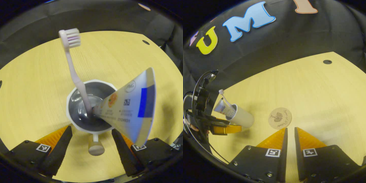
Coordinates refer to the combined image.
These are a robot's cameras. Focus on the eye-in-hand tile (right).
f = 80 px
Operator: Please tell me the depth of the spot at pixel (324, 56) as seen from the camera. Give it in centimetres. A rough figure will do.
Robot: ~49 cm.
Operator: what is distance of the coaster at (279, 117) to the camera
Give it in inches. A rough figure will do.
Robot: ~12 in.
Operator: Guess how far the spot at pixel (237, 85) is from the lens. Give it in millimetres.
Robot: ~718 mm.
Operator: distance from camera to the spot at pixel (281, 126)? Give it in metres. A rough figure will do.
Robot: ~0.28 m.
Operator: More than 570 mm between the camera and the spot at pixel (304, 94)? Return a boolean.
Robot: False
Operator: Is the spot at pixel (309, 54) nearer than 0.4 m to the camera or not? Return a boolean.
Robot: False
